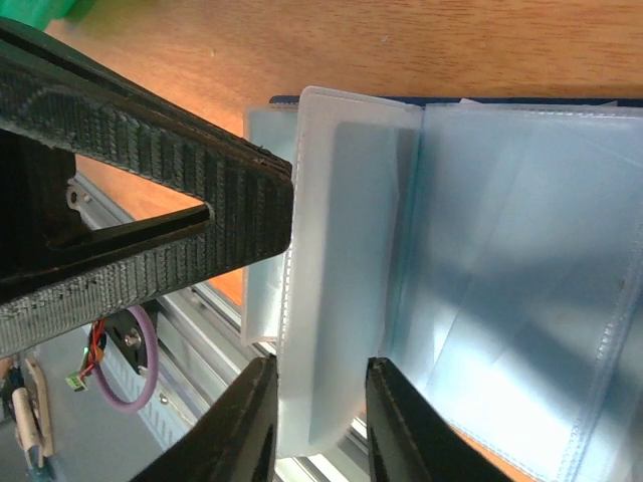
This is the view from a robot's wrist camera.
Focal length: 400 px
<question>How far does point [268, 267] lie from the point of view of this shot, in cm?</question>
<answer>about 14.8 cm</answer>
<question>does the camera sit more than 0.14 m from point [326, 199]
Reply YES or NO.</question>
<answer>NO</answer>
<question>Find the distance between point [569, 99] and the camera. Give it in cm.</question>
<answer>about 10.1 cm</answer>
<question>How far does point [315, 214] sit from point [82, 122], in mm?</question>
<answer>about 50 mm</answer>
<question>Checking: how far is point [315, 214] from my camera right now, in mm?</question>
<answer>about 94 mm</answer>
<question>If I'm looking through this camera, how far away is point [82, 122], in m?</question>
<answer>about 0.062 m</answer>
